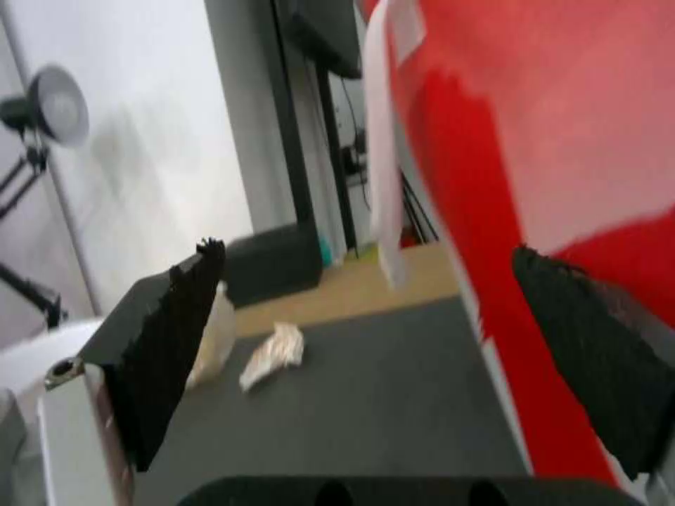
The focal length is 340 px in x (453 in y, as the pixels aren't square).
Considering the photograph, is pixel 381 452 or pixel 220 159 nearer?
pixel 381 452

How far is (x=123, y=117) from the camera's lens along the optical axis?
86.4 centimetres

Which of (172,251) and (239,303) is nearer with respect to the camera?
(239,303)

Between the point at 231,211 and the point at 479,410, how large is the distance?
698mm

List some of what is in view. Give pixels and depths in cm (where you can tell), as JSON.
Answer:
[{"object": "red panel", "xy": [563, 140]}, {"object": "tissue", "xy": [274, 355], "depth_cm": 44.7}]

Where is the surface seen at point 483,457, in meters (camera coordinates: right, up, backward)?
(0.113, -0.120, -0.266)

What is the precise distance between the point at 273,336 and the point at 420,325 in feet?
0.682

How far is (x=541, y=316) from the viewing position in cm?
10.6

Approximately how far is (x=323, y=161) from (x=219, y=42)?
29.56 inches

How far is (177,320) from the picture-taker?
0.093m

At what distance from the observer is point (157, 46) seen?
806 mm

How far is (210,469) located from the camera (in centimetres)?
32.7

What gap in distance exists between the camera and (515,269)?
12.4 cm

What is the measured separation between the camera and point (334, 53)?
45.41 inches

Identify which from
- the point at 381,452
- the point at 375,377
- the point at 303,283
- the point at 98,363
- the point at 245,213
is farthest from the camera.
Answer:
the point at 245,213

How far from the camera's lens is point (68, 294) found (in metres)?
0.964

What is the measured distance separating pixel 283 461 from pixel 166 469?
125 mm

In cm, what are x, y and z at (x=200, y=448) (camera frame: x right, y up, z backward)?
(-14.4, -15.3, -35.5)
